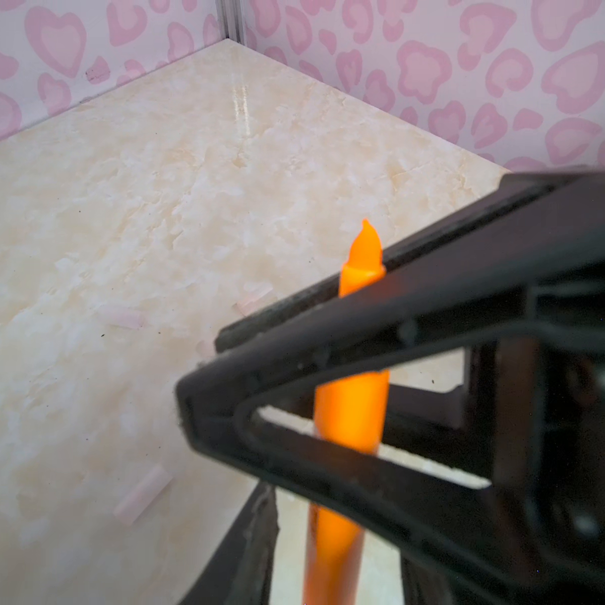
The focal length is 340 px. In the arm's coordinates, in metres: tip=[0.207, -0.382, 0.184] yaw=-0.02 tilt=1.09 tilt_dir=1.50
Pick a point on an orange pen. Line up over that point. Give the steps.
Orange pen: at (332, 581)
Spot straight below the gripper: (331, 498)
Error right in the picture ≈ -0.001 m
Error up in the picture ≈ -0.017 m
Picture right, in the arm's axes = (cos(yaw), sin(yaw)) = (cos(-0.02), sin(-0.02)) = (1.000, -0.020)
Picture up, in the arm's axes = (-sin(yaw), cos(yaw)) = (0.020, 1.000)
Move = error right * picture right + error up * picture up = -0.001 * (1.000, -0.020) + (-0.017) * (0.020, 1.000) = (-0.001, -0.017) m
New position = tip + move = (0.207, -0.382) + (-0.001, -0.017) = (0.206, -0.399) m
Length of the move = sqrt((-0.001)^2 + (-0.017)^2) = 0.017 m
Lined up already (within 0.02 m)? 0.017 < 0.02, so yes
